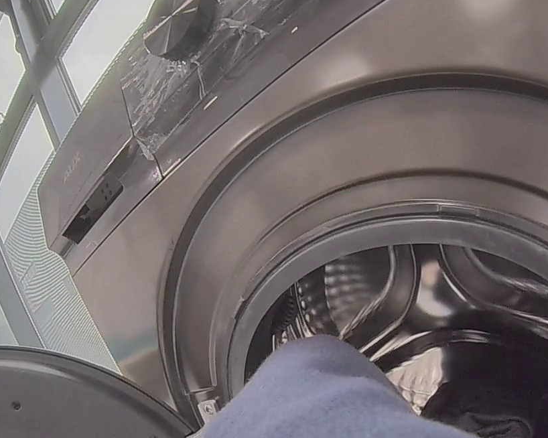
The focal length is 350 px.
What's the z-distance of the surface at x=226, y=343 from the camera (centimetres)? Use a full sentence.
The surface at x=226, y=343 appears at a camera distance of 27 centimetres.
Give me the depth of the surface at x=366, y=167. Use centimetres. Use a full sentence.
The surface at x=366, y=167 appears at a camera distance of 20 centimetres.
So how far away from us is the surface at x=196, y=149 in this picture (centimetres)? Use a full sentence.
Along the camera's viewing axis, the surface at x=196, y=149 is 24 centimetres out.
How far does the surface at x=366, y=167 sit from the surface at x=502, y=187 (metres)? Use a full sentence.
The real-world distance between the surface at x=502, y=187 and the surface at x=366, y=167 is approximately 0.07 metres.
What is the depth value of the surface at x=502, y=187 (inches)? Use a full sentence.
The estimated depth of the surface at x=502, y=187 from the camera is 6 inches.
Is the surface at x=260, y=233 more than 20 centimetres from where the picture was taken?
yes
